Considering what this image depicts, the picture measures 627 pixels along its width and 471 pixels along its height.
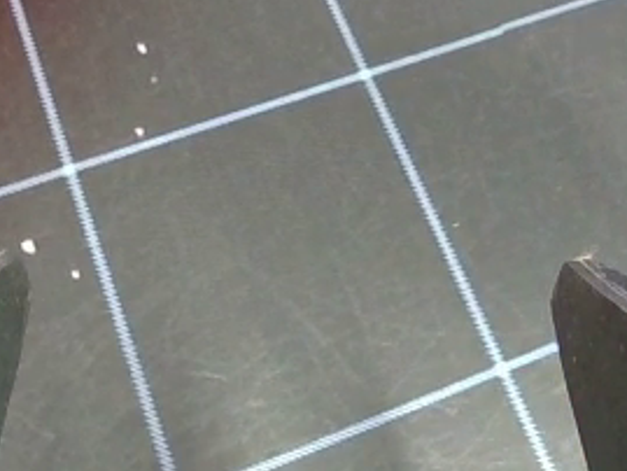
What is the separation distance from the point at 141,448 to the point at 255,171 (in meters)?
0.093

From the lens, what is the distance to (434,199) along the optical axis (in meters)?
0.301

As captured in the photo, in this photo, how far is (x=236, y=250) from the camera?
0.289 m

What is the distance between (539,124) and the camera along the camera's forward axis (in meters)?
0.313

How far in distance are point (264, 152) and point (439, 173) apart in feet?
0.191

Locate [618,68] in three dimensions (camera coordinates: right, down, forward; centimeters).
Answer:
(10.9, -6.0, 32.3)

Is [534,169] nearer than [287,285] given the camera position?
No

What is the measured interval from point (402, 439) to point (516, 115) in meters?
0.117

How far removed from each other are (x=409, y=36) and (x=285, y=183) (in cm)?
7.1

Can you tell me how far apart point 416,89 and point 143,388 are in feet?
0.438

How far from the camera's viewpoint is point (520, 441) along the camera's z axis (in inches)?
10.97

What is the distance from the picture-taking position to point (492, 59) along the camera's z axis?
31.9 cm

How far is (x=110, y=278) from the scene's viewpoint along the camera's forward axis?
28.2cm

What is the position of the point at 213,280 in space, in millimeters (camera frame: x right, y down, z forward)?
(-31, 14, 285)

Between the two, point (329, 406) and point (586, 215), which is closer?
point (329, 406)

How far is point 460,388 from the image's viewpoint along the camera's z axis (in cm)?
28.2

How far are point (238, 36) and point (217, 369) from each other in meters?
0.114

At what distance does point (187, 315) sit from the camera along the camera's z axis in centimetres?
28.1

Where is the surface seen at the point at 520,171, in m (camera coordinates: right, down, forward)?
(0.070, -0.022, 0.307)

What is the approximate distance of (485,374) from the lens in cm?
28.4
